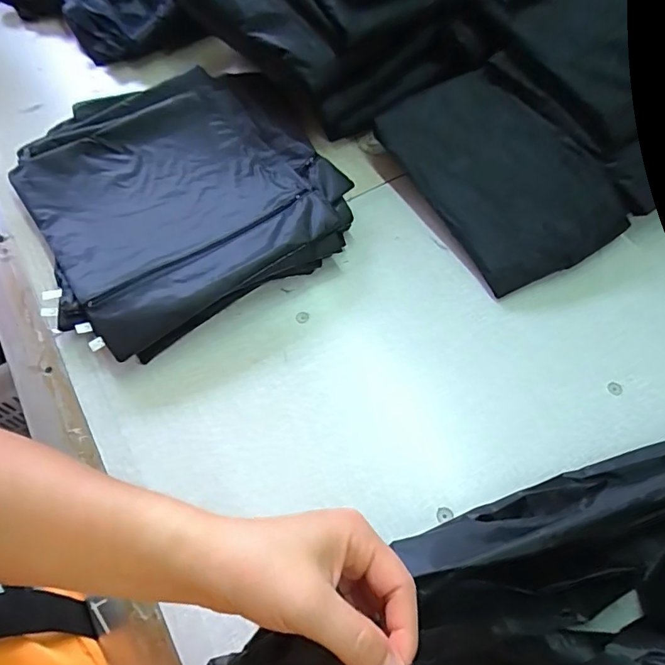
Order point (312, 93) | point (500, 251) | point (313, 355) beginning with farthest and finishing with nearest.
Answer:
point (312, 93)
point (500, 251)
point (313, 355)

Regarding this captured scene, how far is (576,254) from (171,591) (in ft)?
1.699

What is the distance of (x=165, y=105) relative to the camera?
63.6cm

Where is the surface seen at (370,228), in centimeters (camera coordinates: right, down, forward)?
(4.7, -12.7, 57.6)

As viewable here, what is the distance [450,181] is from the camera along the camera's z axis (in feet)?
1.928

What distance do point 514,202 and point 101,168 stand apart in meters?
0.522

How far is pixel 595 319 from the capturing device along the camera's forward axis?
20.08 inches

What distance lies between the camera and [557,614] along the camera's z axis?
1.088 ft

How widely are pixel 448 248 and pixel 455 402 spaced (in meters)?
0.195

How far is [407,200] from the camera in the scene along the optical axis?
591 mm

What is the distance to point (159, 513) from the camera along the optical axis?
239 mm

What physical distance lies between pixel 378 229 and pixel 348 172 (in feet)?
0.316

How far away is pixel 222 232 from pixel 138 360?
0.557 ft

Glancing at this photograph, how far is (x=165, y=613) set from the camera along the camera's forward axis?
1.220 feet

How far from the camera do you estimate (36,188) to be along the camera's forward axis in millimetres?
574

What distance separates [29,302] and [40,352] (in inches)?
2.42

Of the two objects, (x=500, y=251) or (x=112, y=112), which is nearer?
(x=500, y=251)

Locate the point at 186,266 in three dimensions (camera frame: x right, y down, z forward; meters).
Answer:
(-0.155, -0.070, 0.500)

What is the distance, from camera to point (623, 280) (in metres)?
0.532

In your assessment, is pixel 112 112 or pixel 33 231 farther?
pixel 112 112

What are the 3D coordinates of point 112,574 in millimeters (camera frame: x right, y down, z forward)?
(-111, 123, 238)

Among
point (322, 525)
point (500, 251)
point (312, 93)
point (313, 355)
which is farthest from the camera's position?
point (312, 93)
